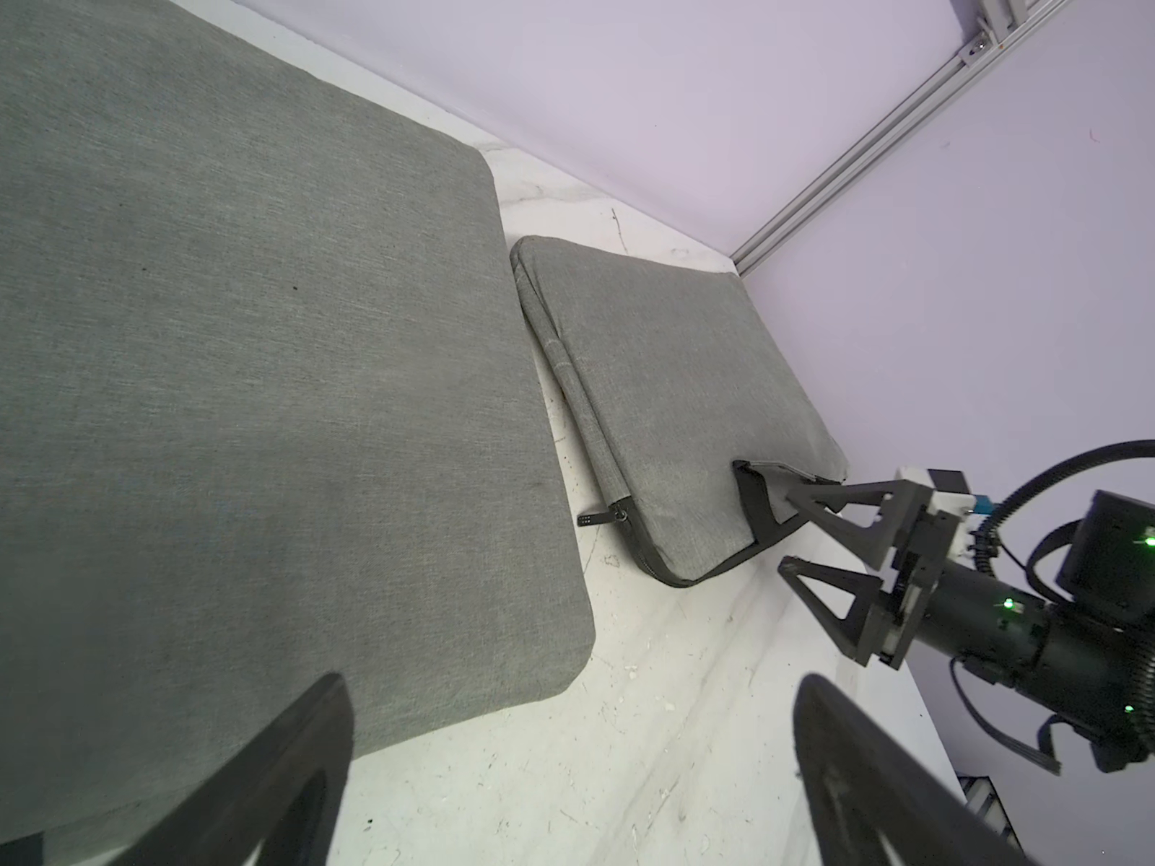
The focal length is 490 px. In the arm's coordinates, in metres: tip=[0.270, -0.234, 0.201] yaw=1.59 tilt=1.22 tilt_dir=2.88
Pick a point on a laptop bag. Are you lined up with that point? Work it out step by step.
Laptop bag: at (671, 390)
Going straight down, the gripper lands at: (369, 757)
Offset right in the image ≈ 0.200 m
Offset up in the image ≈ 0.275 m
Image right, in the arm's axes = (cos(yaw), sin(yaw)) = (cos(1.59), sin(1.59)) = (-0.019, 1.000)
Image up, in the arm's axes = (-sin(yaw), cos(yaw)) = (-1.000, -0.019)
Move = offset right × image right + offset up × image up = 0.200 × (-0.019, 1.000) + 0.275 × (-1.000, -0.019) = (-0.279, 0.195) m
Goal = tip + move = (0.270, -0.234) + (-0.279, 0.195) = (-0.009, -0.039) m
Length of the move = √((-0.279)² + 0.195²) = 0.340 m
Lined up (within 0.02 m)? 0.340 ≥ 0.02, so no
